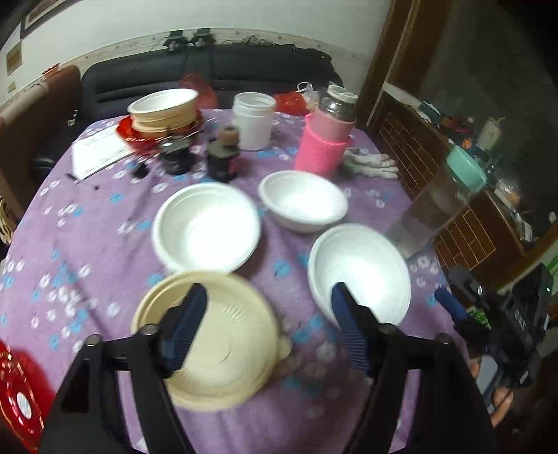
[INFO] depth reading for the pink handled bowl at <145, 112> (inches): Pink handled bowl not visible
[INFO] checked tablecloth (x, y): No checked tablecloth in this image
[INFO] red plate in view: Yes
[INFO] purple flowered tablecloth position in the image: <87, 244>
